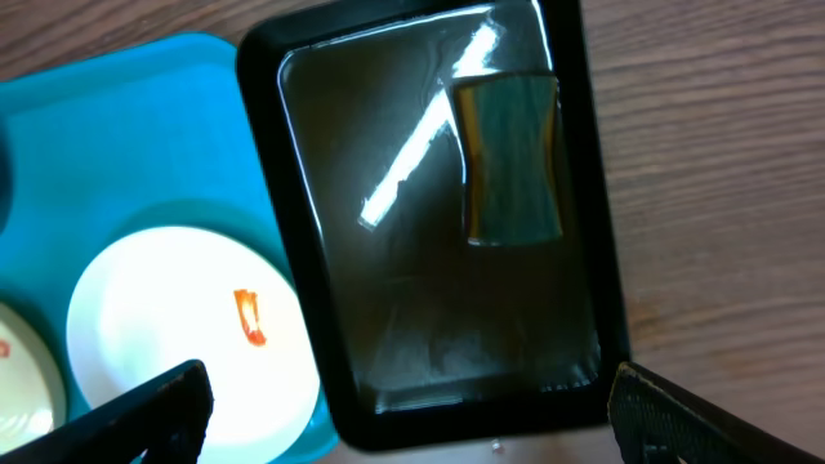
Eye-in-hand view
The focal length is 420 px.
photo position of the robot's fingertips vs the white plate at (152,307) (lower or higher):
lower
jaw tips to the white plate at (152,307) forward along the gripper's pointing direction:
0.183 m
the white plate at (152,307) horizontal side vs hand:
left
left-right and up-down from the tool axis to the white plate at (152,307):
left: 0.190 m / down: 0.108 m
